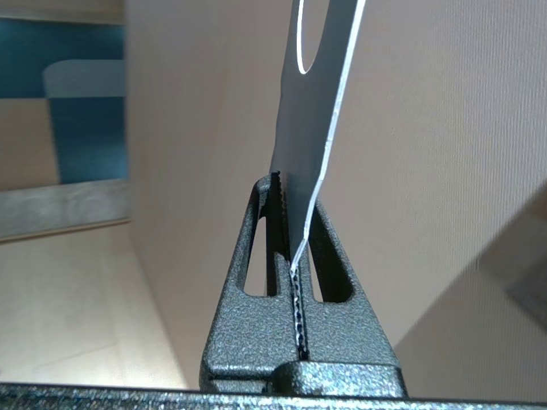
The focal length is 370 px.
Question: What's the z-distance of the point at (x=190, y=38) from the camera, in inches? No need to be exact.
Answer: 21 inches

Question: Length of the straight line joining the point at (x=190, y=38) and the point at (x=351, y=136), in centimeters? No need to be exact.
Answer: 35 centimeters

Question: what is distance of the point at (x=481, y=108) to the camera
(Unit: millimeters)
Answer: 216 millimeters

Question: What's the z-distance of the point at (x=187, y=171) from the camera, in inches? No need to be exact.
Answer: 25 inches

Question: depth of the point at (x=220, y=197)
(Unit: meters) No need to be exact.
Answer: 0.54 meters

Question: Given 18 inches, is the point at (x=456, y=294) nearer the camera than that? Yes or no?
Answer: Yes

